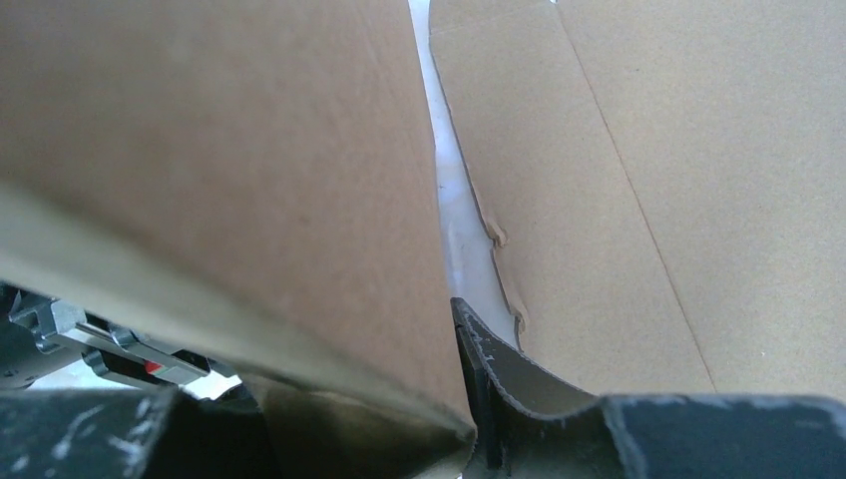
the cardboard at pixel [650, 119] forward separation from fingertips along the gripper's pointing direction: 7 cm.
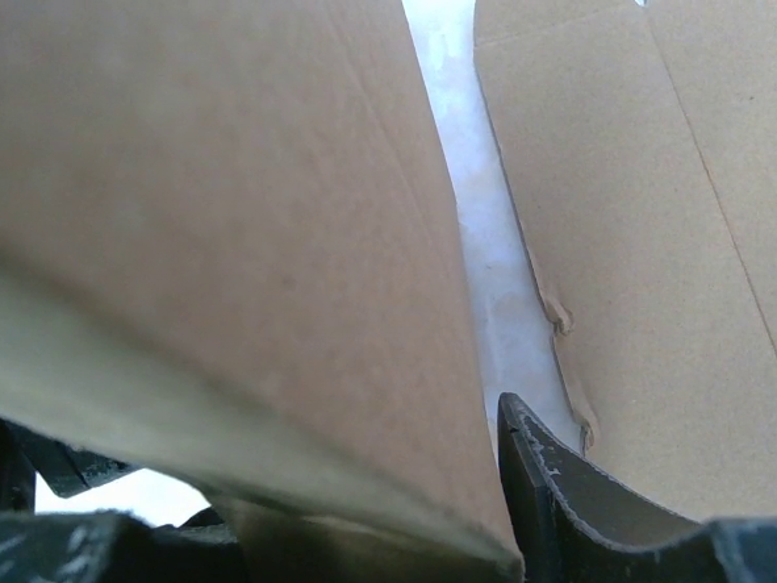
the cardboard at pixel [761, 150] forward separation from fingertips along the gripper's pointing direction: 7 cm.
